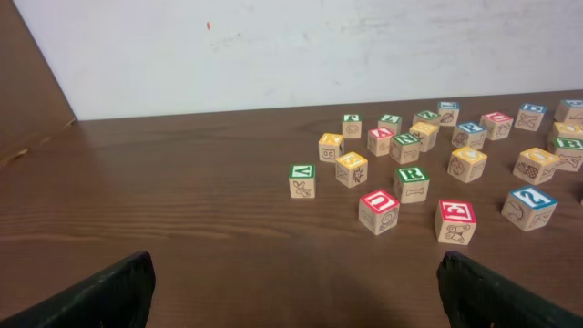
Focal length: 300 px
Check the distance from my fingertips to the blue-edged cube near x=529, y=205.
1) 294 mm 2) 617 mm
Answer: 1)
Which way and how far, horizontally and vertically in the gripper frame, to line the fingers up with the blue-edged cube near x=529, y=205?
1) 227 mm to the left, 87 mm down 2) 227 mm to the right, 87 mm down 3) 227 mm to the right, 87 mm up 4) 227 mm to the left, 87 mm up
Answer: 2)
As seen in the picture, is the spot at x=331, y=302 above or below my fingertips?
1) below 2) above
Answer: 1)
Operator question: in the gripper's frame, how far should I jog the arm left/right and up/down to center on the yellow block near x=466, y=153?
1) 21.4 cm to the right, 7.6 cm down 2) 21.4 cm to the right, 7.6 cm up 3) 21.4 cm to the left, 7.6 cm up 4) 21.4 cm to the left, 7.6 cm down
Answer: 1)
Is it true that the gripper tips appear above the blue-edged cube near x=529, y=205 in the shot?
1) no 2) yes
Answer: 1)
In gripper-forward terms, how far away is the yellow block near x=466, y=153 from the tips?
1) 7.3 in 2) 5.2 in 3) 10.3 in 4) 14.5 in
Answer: 3)
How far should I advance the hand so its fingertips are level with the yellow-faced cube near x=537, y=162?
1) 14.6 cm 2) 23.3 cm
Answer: 2)
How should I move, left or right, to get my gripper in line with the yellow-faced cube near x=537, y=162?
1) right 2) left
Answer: 1)
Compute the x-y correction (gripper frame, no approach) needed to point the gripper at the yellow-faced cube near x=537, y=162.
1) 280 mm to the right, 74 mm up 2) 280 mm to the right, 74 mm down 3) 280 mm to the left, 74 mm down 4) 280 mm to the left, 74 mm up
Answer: 2)
